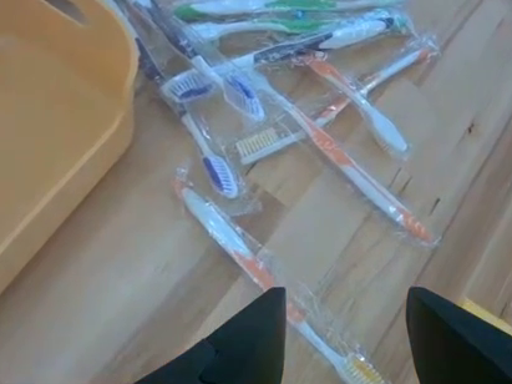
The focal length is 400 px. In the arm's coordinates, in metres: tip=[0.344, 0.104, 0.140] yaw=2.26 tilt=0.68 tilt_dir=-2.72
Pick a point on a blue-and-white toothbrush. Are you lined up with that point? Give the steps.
Blue-and-white toothbrush: pixel (241, 95)
Spot straight below the gripper: (284, 330)
Error right in the picture ≈ -0.034 m
Error up in the picture ≈ 0.124 m
Picture right, in the arm's axes = (cos(yaw), sin(yaw)) = (cos(2.26), sin(2.26)) = (-0.636, 0.772)
Picture up, in the arm's axes = (-sin(yaw), cos(yaw)) = (-0.772, -0.636)
Move = error right × picture right + error up × picture up = -0.034 × (-0.636, 0.772) + 0.124 × (-0.772, -0.636) = (-0.074, -0.105) m
Target = tip + move = (0.344, 0.104) + (-0.074, -0.105) = (0.270, -0.001) m
Length of the move = √((-0.074)² + (-0.105)²) = 0.128 m
Lined up (within 0.02 m)? 0.128 ≥ 0.02, so no
